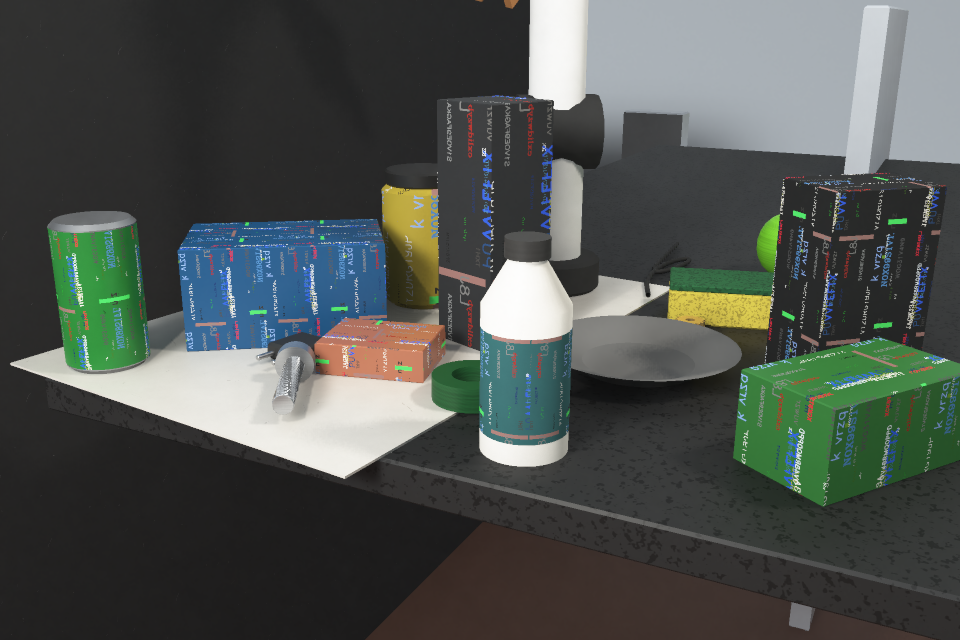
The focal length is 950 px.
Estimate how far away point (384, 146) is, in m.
1.724
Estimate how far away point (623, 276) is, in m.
1.068
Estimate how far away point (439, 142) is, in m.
0.802
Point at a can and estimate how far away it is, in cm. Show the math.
Position in the image: (99, 291)
Endpoints: (90, 211), (108, 373)
Apparent size = √((108 − 90)² + (373 − 211)²) = 163 px
Actual size ≈ 13.0 cm
Depth = focal length × actual size ÷ apparent size = 950 × 13.0 ÷ 163 = 75.8 cm
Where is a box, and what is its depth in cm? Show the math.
Position in the image: (380, 350)
Endpoints: (314, 345), (443, 354)
Apparent size = √((443 − 314)² + (354 − 345)²) = 129 px
Actual size ≈ 10.6 cm
Depth = focal length × actual size ÷ apparent size = 950 × 10.6 ÷ 129 = 78.1 cm
